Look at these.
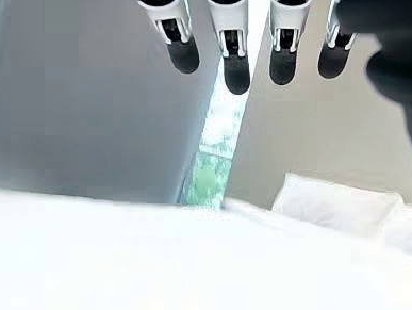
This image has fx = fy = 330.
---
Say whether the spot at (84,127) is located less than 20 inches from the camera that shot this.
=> No
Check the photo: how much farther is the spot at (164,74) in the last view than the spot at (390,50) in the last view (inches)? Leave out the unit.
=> 44.1
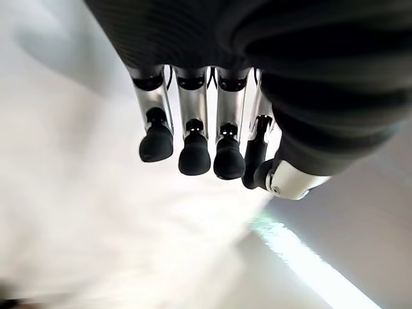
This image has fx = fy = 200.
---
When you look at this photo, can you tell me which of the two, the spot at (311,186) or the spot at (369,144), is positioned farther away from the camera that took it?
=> spot at (311,186)
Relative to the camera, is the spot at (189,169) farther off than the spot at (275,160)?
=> Yes
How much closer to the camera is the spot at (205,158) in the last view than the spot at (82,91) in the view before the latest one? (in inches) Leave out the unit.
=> 37.5
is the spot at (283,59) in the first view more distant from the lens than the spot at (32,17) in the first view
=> No
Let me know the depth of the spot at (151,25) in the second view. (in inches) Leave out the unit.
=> 2.4
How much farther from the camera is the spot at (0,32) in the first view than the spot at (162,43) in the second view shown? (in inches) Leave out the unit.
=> 35.4
